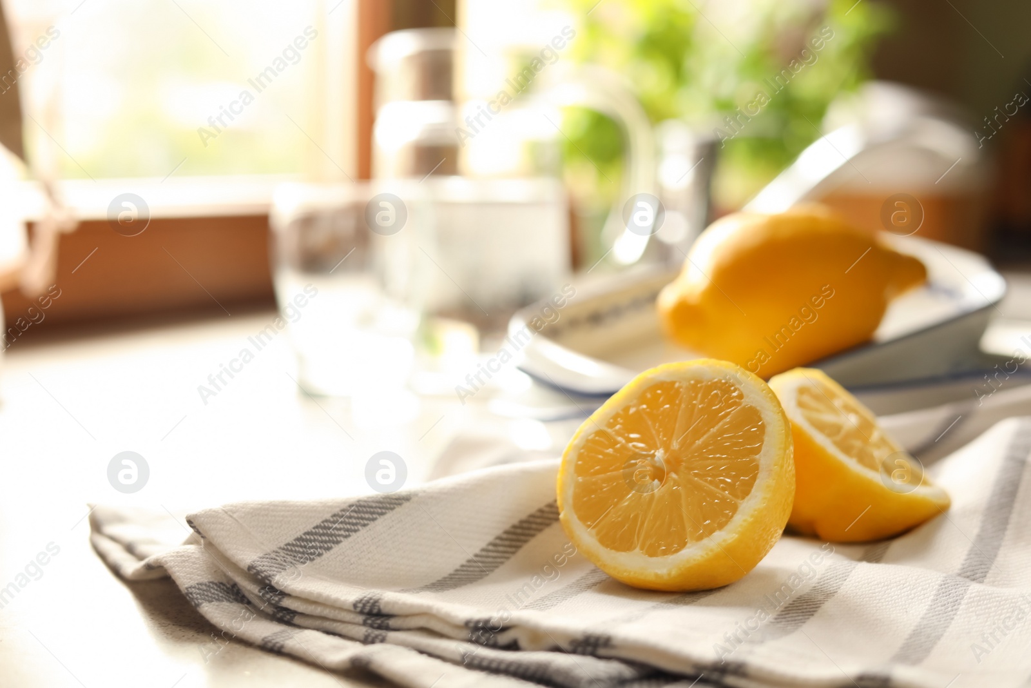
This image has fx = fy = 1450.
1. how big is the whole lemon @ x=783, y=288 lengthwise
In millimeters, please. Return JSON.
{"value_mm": 90}
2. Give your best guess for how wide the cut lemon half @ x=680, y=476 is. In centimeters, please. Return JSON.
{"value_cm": 5.7}
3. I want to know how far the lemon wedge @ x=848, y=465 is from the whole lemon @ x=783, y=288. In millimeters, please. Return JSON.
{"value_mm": 97}
